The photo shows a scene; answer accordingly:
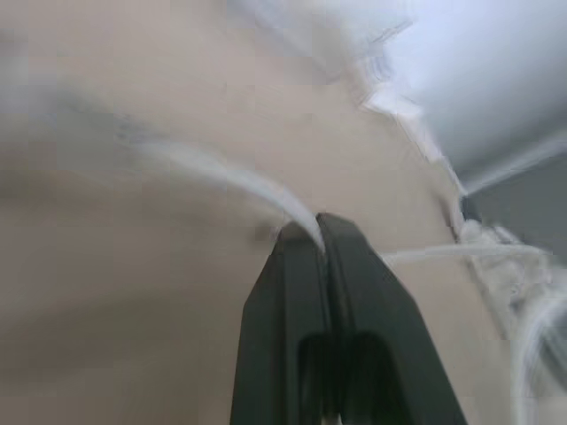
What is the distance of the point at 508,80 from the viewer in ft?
2.831

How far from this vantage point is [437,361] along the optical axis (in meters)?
0.058

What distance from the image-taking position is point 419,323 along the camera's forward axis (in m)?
0.063

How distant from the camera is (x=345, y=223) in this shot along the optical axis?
8.1 centimetres

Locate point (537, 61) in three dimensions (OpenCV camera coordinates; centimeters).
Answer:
(62.4, -37.2, 85.3)

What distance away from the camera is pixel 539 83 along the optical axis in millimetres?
904

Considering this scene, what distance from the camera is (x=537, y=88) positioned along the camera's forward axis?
2.993ft

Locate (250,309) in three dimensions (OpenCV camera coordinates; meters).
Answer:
(-0.007, 0.019, 0.067)

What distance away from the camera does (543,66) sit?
0.870 metres

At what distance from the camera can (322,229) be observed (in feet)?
0.263

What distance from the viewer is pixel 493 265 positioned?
403 mm
